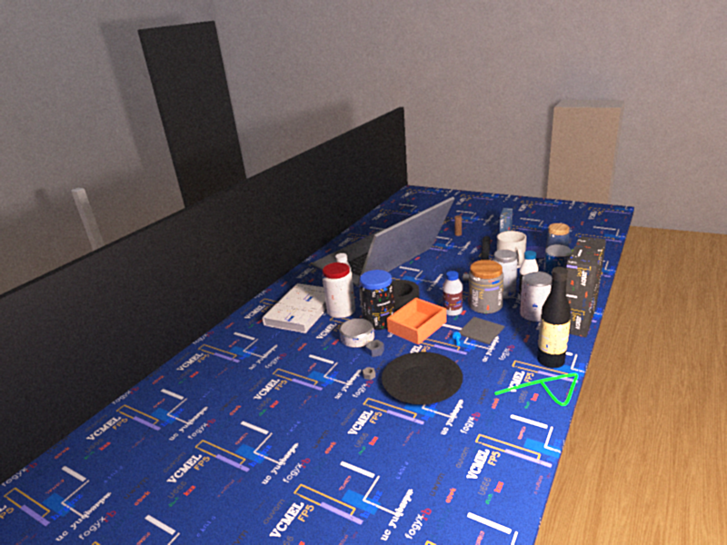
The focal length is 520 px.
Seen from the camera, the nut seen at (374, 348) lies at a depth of 1.24 meters.
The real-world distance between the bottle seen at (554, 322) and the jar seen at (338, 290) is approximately 0.54 meters.
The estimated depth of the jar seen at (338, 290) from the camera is 1.36 meters.
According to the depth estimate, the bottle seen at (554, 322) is 1.09 meters from the camera.
